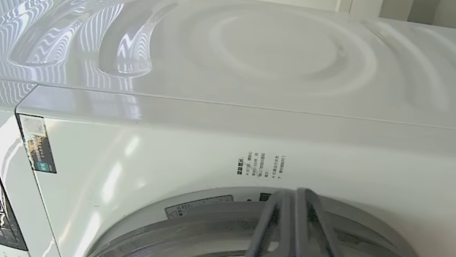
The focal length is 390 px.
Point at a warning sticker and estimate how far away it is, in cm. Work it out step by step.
Location: (34, 127)
Endpoints: (30, 115), (44, 171)
Apparent size = √((44 − 30)² + (171 − 115)²) = 58 px
Physical size ≈ 6.0 cm
Depth = focal length × physical size / apparent size = 390 × 6.0 / 58 = 40.3 cm
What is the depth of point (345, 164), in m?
0.401
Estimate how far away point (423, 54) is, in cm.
64.6
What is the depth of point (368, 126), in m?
0.434
